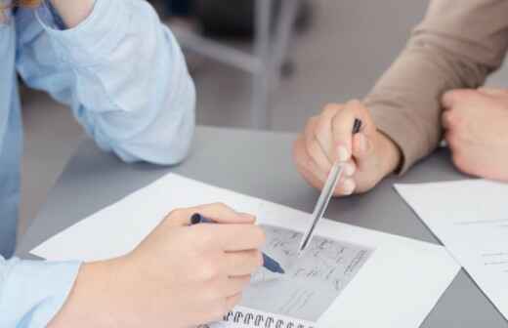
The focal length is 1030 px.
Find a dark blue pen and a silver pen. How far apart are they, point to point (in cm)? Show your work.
Dark blue pen: at (266, 258), depth: about 81.9 cm
Silver pen: at (325, 196), depth: about 89.1 cm
Difference in the image plane: about 7.0 cm
Depth difference = 89.1 - 81.9 = 7.2 cm
Distance = sqrt(difference in the image plane^2 + depth difference^2) = sqrt(7.0^2 + 7.2^2) = 10.0 cm
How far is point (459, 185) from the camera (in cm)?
97.7
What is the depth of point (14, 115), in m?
1.064
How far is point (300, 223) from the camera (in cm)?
91.2
